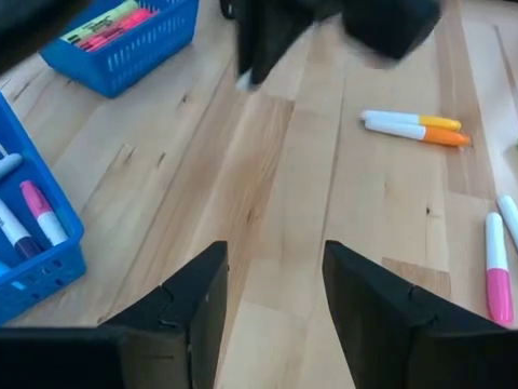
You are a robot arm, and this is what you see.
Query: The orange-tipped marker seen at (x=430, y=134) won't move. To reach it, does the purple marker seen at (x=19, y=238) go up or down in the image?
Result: Up
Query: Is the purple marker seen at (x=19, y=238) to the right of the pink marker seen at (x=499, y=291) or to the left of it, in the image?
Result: Left
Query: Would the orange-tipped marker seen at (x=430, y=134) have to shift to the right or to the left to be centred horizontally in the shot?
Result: Left
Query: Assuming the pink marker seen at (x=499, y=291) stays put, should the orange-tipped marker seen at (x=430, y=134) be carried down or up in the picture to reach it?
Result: Down
